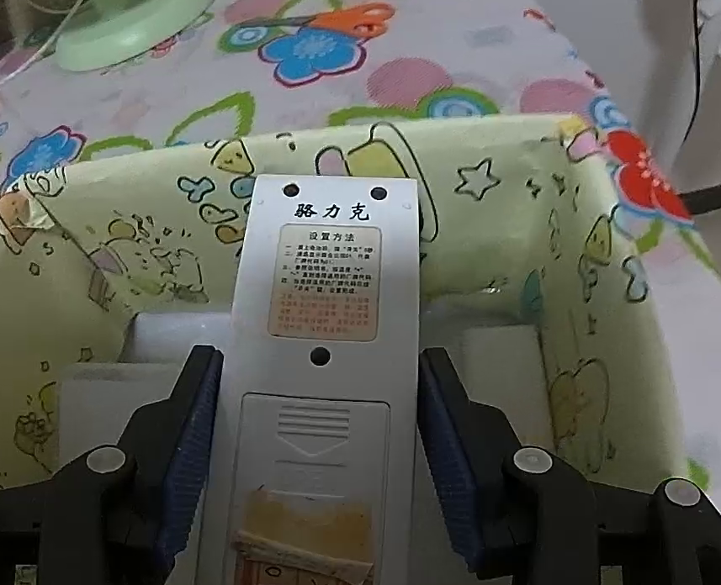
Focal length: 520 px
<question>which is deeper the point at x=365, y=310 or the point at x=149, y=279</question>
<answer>point at x=149, y=279</answer>
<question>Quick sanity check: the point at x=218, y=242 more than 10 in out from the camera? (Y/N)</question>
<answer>N</answer>
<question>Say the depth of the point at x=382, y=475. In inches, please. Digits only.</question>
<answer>4.0</answer>
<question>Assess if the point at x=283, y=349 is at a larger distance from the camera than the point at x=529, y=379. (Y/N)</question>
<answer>N</answer>
